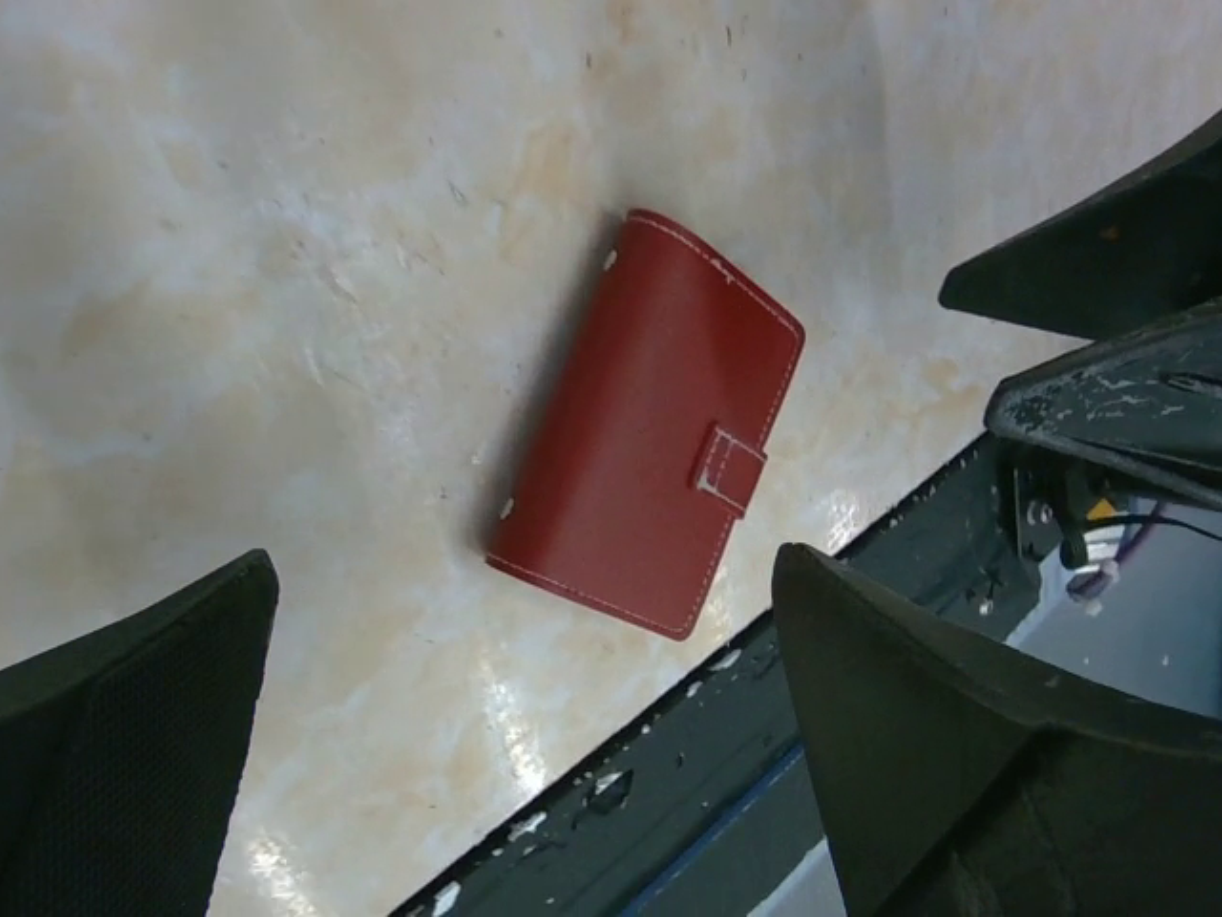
**The length of the red leather card holder is what? No need to be exact.**
4 inches

**Find the distance between the red leather card holder and the camera. No need to be exact.**
9 inches

